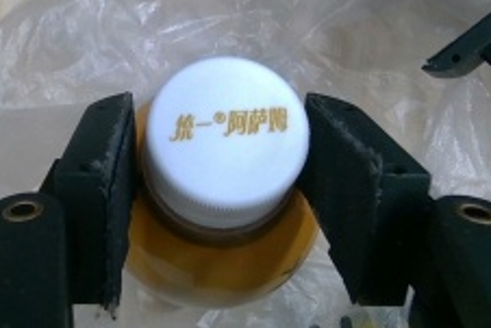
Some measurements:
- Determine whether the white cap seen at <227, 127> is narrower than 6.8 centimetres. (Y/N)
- Y
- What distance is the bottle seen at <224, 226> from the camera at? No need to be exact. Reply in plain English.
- Approximately 9 centimetres.
